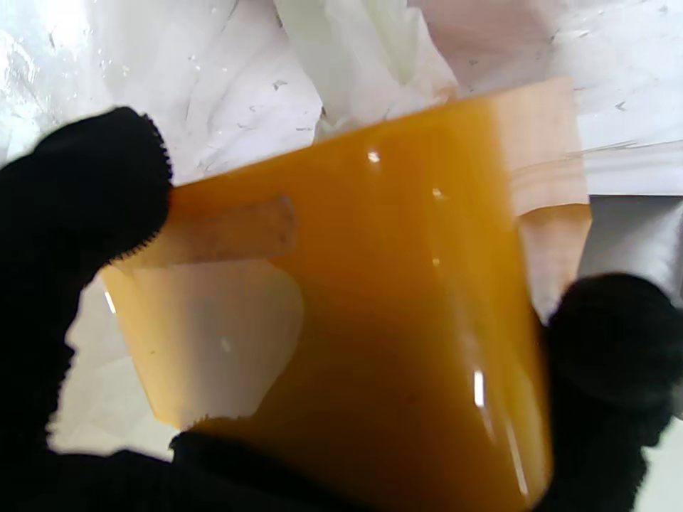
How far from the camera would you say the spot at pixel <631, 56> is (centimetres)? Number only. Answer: 16.3
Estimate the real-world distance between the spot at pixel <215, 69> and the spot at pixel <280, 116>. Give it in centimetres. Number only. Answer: 6.5
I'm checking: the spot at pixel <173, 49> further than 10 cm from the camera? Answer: yes
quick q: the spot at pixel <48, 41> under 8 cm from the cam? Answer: no
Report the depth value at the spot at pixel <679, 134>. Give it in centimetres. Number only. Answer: 22.9
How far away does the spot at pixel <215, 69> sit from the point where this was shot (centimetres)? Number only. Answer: 21.5
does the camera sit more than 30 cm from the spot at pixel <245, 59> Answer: no
